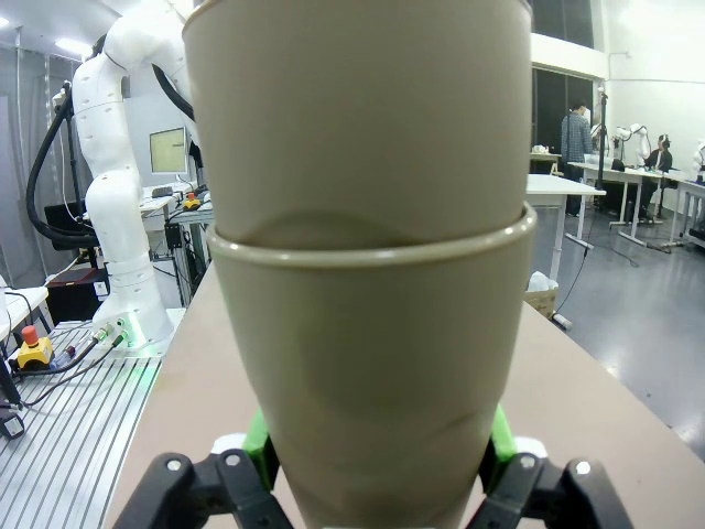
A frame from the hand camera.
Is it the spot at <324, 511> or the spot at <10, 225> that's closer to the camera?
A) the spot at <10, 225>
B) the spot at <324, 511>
B
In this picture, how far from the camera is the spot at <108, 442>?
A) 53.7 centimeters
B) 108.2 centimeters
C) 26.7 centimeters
A
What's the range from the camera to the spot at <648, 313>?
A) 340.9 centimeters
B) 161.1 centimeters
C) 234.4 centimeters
C
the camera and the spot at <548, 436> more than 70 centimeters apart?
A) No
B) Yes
A
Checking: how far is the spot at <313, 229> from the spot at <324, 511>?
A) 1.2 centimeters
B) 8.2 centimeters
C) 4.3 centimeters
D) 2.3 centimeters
B
